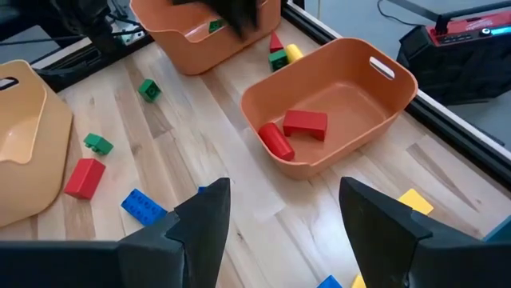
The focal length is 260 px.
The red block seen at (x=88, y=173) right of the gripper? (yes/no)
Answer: No
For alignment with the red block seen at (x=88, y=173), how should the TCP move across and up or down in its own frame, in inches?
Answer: The in-plane displacement from the gripper axis to the red block seen at (x=88, y=173) amounts to 11.3 inches to the left and 5.2 inches down.
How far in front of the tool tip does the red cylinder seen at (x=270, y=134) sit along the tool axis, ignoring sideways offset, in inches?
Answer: Roughly 10.4 inches ahead of the tips.
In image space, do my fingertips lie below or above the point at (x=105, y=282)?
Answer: In the shot, the fingertips are above the point at (x=105, y=282).
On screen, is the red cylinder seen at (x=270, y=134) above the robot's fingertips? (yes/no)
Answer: Yes.
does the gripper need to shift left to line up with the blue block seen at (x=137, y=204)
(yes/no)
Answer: Yes
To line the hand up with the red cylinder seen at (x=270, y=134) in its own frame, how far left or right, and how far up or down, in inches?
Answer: Shift 0.2 inches to the right and 2.4 inches down.
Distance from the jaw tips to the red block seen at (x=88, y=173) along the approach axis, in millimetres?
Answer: Estimated 276 millimetres.
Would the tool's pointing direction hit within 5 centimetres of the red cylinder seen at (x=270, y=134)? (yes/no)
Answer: No
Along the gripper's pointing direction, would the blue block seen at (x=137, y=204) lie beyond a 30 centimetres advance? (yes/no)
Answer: No
